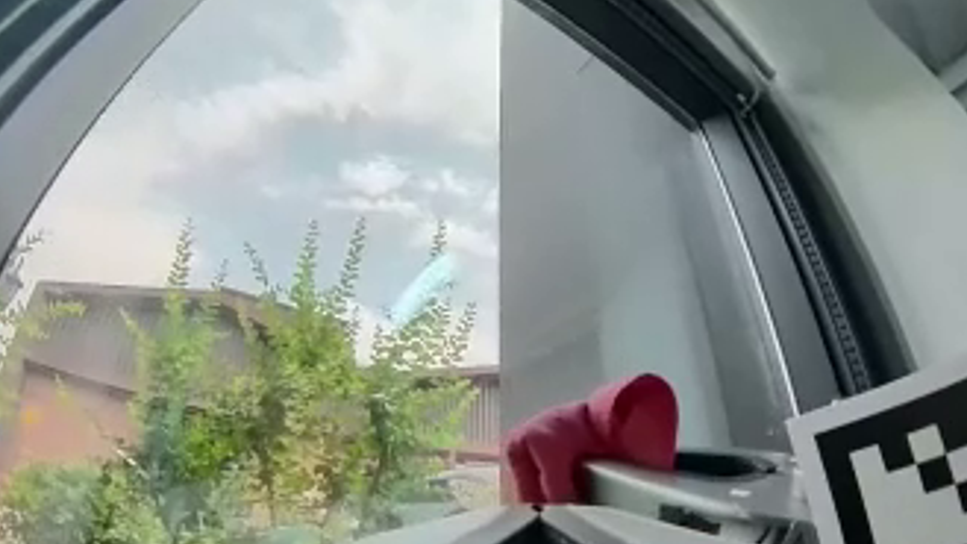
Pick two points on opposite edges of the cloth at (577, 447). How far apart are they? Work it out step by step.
Physical size ≈ 9.0 cm
Edges: (510, 471), (677, 413)
Apparent size = √((677 − 510)² + (471 − 413)²) = 177 px
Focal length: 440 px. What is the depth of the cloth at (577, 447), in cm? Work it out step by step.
Depth = focal length × physical size ÷ apparent size = 440 × 9.0 ÷ 177 = 22.4 cm
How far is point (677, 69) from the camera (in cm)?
62.2
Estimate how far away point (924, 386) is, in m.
0.094
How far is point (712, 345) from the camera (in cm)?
63.4
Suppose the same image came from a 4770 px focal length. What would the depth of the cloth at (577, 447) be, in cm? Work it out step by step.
Depth = focal length × physical size ÷ apparent size = 4770 × 9.0 ÷ 177 = 242.5 cm
